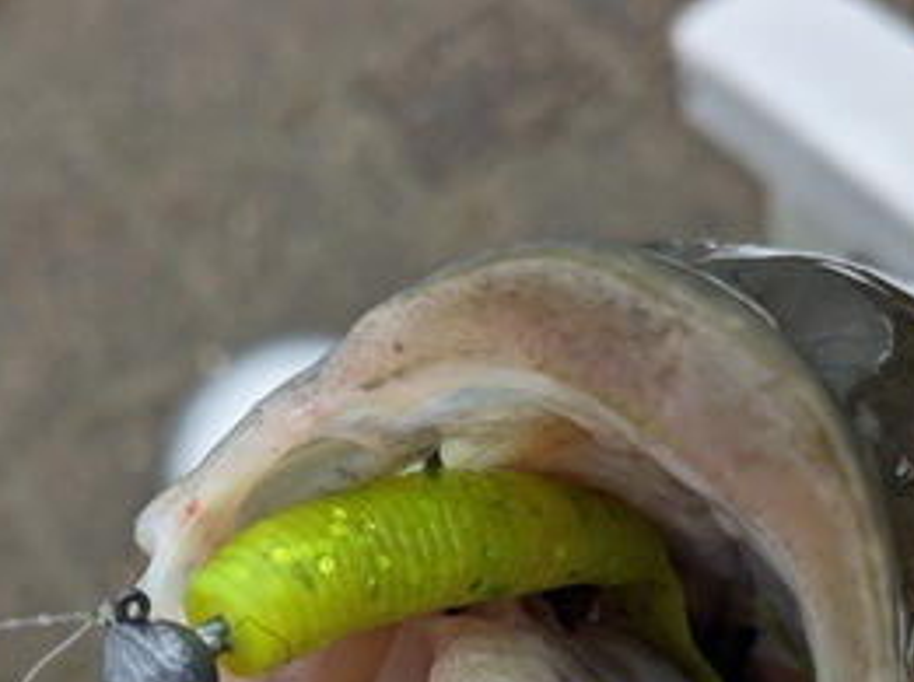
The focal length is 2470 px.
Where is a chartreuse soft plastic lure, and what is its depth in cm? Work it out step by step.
Position in the image: (449, 571)
Opposite edges: (127, 613), (681, 592)
Size in the image = sqrt((681 - 127)^2 + (613 - 592)^2) = 554 px
Real size: about 4.6 cm
Distance from the camera = focal length * real size / size in the image = 2470 * 4.6 / 554 = 20.5 cm
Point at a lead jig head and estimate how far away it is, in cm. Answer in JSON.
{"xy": [159, 666], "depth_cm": 19.2}
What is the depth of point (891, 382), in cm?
23.0
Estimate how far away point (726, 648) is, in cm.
26.3
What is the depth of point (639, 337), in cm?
19.0
